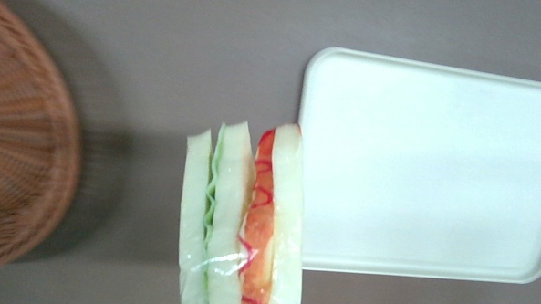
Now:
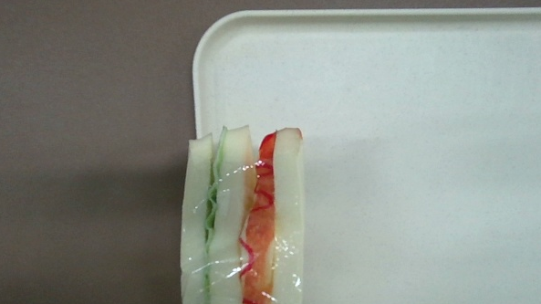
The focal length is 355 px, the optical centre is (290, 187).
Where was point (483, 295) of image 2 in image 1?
[433, 219]
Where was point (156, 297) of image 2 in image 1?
hidden
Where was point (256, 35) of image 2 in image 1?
[345, 61]
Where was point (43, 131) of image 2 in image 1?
[217, 93]
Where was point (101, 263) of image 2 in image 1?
hidden
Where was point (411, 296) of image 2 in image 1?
[397, 214]
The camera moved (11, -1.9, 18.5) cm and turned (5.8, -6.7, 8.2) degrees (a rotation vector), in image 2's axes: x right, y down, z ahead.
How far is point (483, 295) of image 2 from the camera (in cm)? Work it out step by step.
Same point in image 1: (433, 219)
Lens distortion: small
Corrected for the turn = (433, 219) rotated by (-5.8, 6.7, -8.2) degrees = (492, 233)
Disparity in y = 233 − 295 = -62 px
Pixels from centre = 233 − 187 = 46 px
Depth = (focal length × move down − pixels from centre × move ahead) ÷ disparity = (355 × (-1.9) − 46 × 18.5) ÷ (-62) = (-674.5 − 851) ÷ (-62) = -1525.5 ÷ (-62) = 24.6 cm
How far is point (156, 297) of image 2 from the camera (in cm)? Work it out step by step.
Same point in image 1: hidden, so can't triangulate
Depth by eye ≈ 24.2 cm
